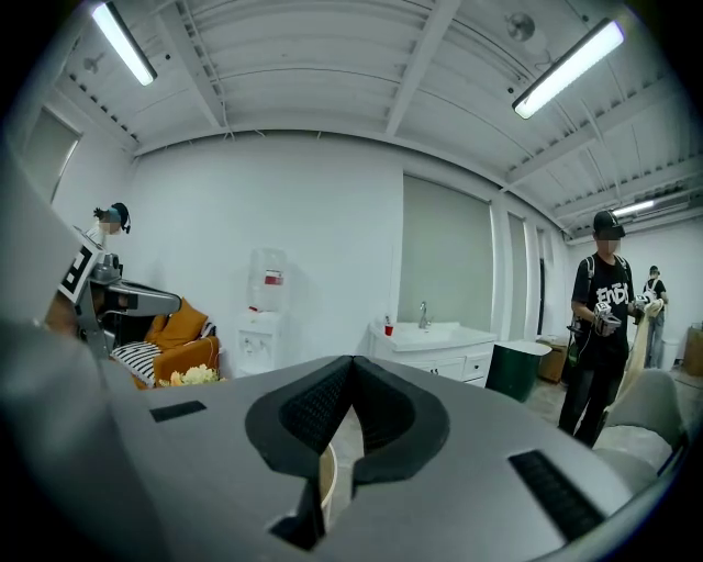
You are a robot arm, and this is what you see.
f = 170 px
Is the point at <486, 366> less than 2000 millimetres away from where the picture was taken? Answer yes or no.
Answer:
yes
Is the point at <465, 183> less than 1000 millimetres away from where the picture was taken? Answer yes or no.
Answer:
no
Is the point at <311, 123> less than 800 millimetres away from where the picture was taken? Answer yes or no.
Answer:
no
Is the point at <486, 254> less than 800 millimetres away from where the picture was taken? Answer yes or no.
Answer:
no
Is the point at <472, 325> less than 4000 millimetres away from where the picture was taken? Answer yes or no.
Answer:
yes
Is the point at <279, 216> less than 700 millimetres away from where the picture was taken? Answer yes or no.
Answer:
no
